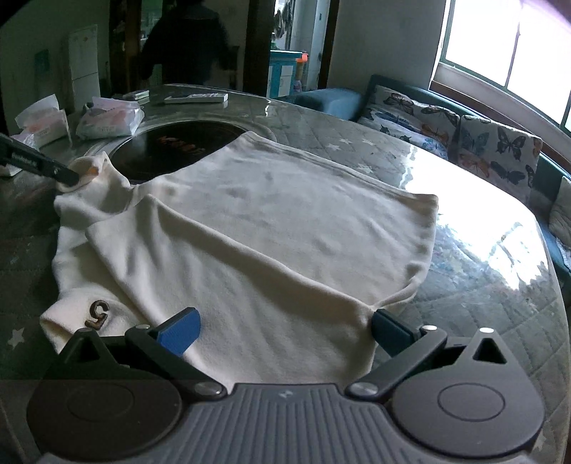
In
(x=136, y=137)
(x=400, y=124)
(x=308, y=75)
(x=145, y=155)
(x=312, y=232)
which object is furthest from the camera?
(x=308, y=75)

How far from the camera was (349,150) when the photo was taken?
15.58 inches

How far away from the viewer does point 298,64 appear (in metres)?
3.022

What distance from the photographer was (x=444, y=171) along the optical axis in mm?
402

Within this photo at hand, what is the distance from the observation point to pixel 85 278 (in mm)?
160

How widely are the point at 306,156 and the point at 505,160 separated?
1.615 m

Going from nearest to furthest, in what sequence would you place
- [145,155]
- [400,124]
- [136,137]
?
[145,155]
[136,137]
[400,124]

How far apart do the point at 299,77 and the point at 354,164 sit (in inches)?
145.91

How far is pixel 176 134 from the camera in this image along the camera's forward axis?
399mm

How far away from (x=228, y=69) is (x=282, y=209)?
262.3cm

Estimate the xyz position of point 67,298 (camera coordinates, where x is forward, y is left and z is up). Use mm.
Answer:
(128, 143, -34)

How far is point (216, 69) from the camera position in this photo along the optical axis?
2179 millimetres

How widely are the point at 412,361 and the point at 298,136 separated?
0.410 metres

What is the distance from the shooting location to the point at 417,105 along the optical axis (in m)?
1.363

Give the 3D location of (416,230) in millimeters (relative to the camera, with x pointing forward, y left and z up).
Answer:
(257, -138, 18)

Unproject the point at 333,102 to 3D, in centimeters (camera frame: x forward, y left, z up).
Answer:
(123.0, -24.8, 75.7)

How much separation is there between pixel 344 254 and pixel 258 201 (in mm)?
99

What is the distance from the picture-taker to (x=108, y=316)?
0.139 metres

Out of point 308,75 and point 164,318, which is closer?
point 164,318

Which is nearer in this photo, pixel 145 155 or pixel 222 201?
pixel 222 201

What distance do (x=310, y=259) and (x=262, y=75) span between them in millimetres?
2677

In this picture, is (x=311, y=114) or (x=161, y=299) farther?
(x=311, y=114)

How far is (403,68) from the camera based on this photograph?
1.427 meters
